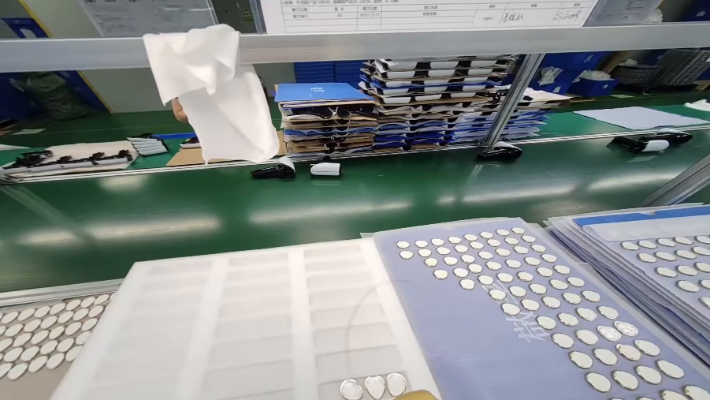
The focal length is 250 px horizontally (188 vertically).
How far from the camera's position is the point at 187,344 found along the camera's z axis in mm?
355

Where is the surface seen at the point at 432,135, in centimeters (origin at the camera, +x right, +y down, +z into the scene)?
(34.4, -37.7, 112.4)

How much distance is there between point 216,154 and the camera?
27.4 cm

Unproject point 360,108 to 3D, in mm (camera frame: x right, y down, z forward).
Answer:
(21, -484, 989)

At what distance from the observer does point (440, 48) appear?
2.824ft

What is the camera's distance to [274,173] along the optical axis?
920mm

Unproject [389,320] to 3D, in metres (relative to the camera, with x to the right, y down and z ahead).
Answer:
(0.055, 0.257, 0.403)

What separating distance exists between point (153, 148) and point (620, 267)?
5.319 feet

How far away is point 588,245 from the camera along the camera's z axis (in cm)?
58.3

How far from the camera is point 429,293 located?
0.474m

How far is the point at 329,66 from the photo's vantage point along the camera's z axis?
11.168 ft

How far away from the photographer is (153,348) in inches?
13.65

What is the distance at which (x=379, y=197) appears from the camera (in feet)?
4.916

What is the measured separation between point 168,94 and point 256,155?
0.102m
